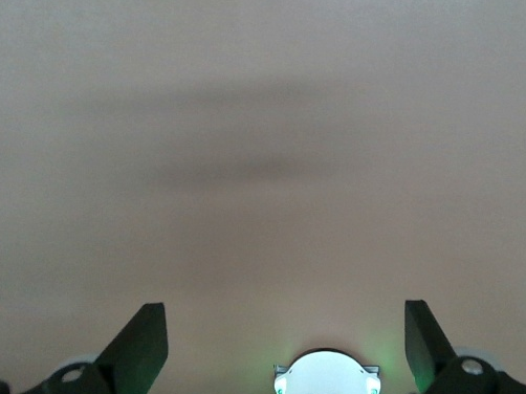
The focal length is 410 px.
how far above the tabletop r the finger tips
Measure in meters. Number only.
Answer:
0.434
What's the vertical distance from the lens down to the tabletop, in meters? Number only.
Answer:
0.569
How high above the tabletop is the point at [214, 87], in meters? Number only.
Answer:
0.000
